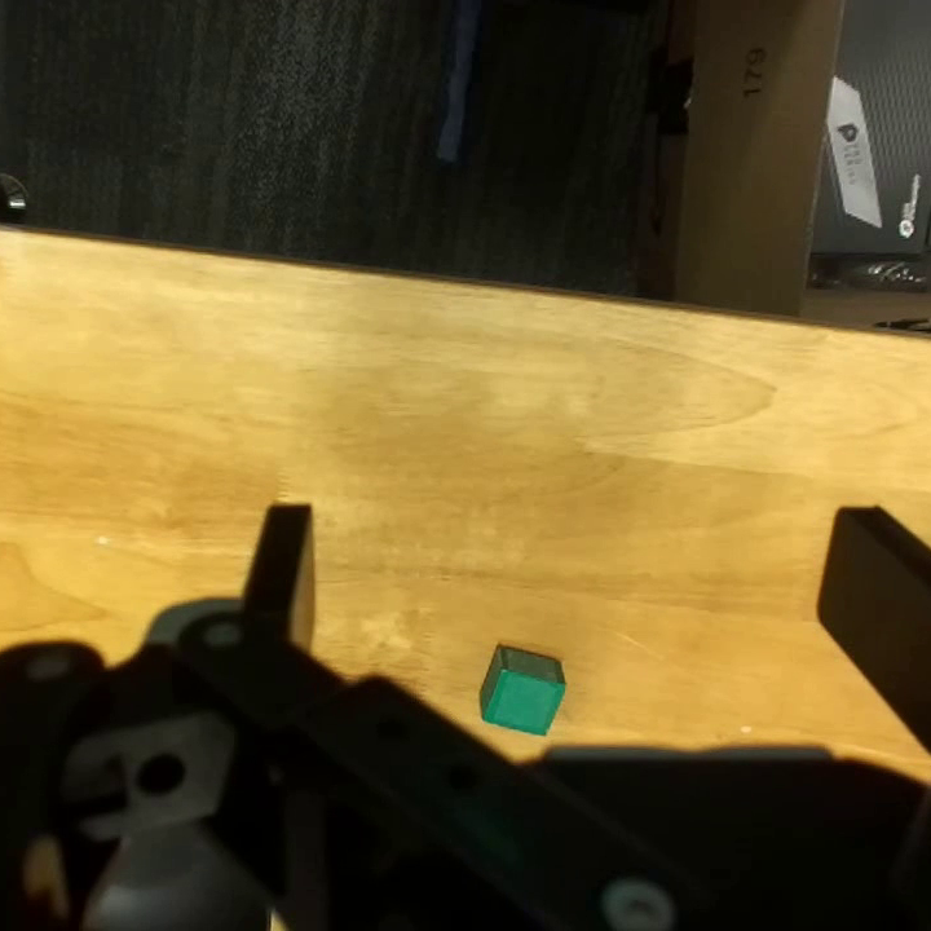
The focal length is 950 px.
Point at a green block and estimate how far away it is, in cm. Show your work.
Position in the image: (523, 687)
Endpoints: (484, 680), (561, 701)
Span in pixels = sqrt((561 - 484)**2 + (701 - 680)**2) = 80 px
Physical span ~ 3.9 cm
Distance from the camera = focal length * physical span / span in pixels = 950 * 3.9 / 80 = 46.3 cm
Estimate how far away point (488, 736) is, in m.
0.52
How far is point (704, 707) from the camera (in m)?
0.51
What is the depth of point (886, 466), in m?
0.46
